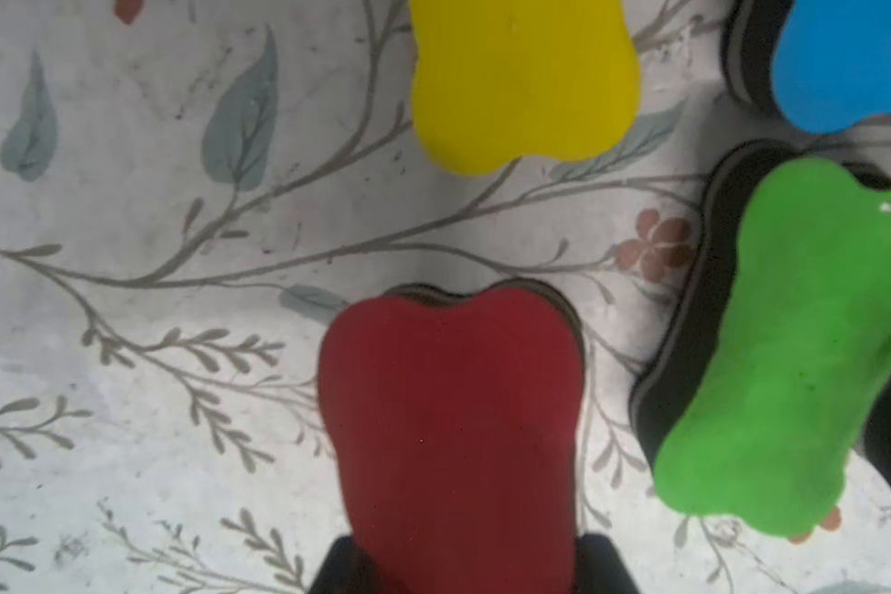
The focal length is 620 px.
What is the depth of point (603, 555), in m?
0.089
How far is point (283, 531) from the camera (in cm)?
15.6
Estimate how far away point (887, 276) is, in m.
0.109
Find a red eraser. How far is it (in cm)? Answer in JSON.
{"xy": [452, 432], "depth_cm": 7.7}
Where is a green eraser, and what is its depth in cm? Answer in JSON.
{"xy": [804, 345], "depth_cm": 11.4}
